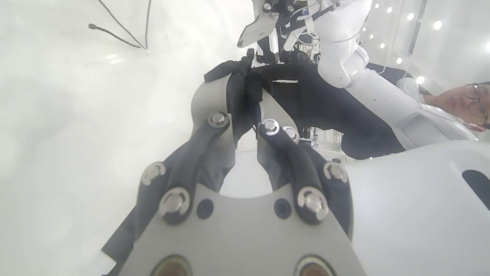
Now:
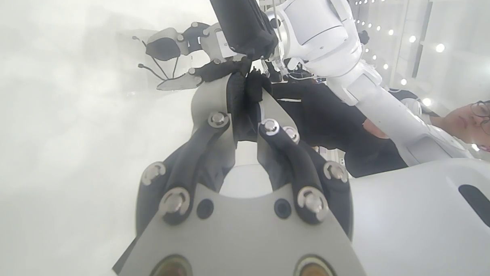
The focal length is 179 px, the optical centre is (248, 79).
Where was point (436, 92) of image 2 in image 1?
[430, 70]
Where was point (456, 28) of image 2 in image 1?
[455, 4]
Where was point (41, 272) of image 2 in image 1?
out of view
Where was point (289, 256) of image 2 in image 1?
on the gripper
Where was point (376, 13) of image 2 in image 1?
out of view
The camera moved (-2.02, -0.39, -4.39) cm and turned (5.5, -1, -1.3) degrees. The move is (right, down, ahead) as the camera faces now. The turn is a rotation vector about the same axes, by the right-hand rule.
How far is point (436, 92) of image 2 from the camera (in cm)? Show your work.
In image 1: (430, 70)
Lens distortion: small
With the camera's turn undone = (430, 70) rotated by (-5.5, 1, 1.3) degrees = (437, 91)
Shift in x = 437 - 436 = 1 px, too small to triangulate
Estimated depth ≈ 427.7 cm
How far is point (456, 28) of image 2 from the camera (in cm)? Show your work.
In image 1: (455, 4)
Lens distortion: small
With the camera's turn undone = (455, 4) rotated by (-5.5, 1, 1.3) degrees = (457, 27)
Shift in x = 457 - 456 = 1 px, too small to triangulate
Estimated depth ≈ 389.3 cm
